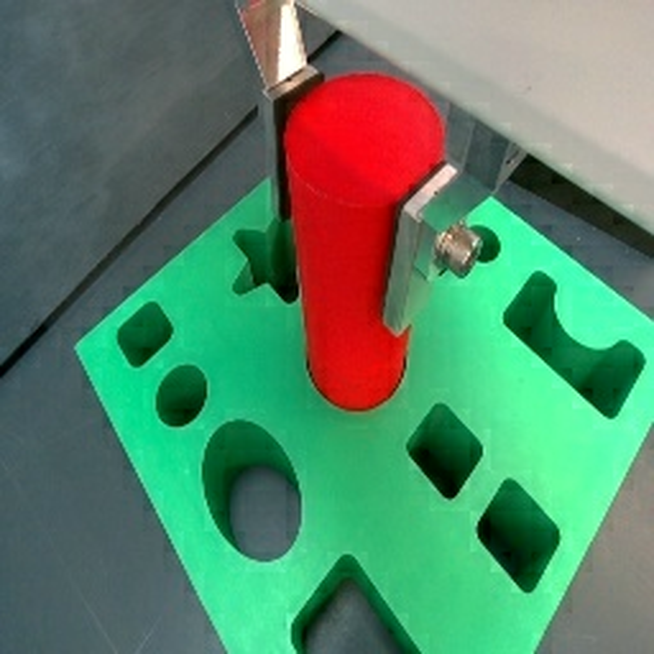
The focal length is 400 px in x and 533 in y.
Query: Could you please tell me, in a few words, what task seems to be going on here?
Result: Inserting a peg into a matching hole
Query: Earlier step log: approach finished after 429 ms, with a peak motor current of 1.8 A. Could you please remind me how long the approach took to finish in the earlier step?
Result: The approach took 429 ms to finish.
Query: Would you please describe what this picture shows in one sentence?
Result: A metal gripper holds a red cylinder upright at a green board with variously shaped holes, which rests on a dark grey surface.
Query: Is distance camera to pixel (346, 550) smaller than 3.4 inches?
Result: No
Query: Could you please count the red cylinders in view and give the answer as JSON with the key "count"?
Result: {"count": 1}
